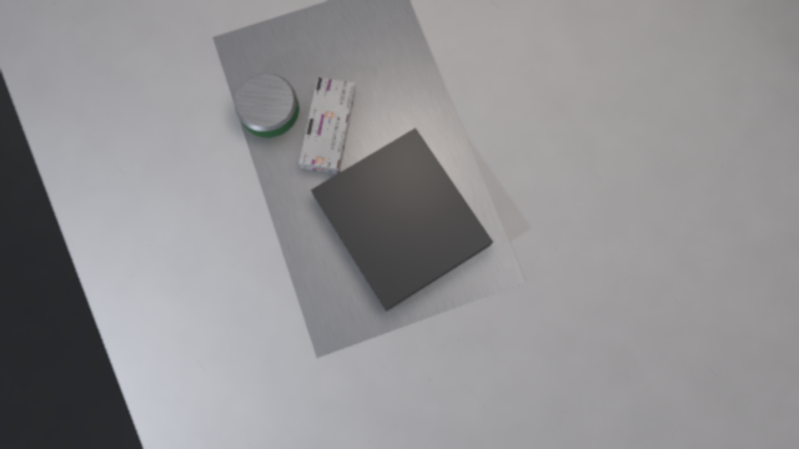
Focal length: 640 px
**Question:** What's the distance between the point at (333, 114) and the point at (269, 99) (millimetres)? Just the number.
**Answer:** 90

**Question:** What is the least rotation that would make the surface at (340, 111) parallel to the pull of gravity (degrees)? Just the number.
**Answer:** 90

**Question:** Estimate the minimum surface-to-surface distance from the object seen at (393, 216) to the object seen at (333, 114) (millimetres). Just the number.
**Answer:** 6

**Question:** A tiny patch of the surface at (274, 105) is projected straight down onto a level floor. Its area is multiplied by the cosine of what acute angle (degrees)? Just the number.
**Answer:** 0

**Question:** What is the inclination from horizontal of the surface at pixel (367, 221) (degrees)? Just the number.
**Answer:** 0

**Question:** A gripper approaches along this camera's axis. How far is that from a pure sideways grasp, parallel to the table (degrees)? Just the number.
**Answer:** 77

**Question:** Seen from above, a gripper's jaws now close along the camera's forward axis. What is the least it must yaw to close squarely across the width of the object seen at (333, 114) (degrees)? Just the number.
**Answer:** 81

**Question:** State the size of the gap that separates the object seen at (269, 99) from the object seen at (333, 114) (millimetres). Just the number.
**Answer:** 18

